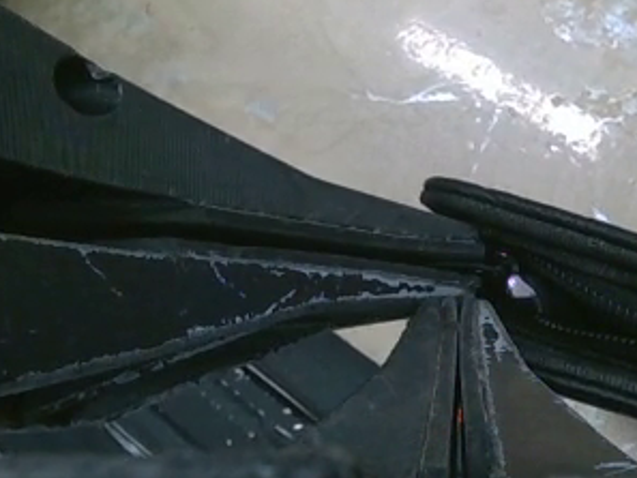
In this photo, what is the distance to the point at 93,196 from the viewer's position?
11.4 cm

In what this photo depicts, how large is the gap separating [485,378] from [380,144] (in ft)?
1.027

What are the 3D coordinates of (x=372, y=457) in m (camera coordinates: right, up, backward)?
(0.005, -0.021, -0.080)

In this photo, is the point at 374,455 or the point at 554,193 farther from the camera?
the point at 554,193

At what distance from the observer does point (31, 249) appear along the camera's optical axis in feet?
0.341

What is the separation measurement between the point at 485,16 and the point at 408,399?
331 millimetres

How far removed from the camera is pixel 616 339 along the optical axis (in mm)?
145

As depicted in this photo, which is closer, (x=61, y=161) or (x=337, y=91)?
(x=61, y=161)

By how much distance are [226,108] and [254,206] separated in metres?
0.331

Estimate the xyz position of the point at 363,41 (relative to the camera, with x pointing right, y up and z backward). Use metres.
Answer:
(0.023, 0.098, -0.421)

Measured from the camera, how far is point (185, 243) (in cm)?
12.4

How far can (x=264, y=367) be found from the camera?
1.366 ft

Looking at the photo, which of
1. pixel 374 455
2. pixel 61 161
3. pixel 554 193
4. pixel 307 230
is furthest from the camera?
pixel 554 193

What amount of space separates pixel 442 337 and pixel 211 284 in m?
0.033

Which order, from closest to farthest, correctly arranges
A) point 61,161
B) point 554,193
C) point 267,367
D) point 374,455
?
point 374,455, point 61,161, point 554,193, point 267,367

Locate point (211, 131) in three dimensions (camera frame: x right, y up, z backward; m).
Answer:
(-0.015, 0.016, -0.127)

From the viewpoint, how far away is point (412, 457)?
80 millimetres

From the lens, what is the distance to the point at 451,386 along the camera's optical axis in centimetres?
10.1

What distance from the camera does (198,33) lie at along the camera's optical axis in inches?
18.37

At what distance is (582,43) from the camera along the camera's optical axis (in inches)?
14.62

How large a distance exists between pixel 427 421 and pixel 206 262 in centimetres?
4.4

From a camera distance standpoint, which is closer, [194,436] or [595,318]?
[595,318]

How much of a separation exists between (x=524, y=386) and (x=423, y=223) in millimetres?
54
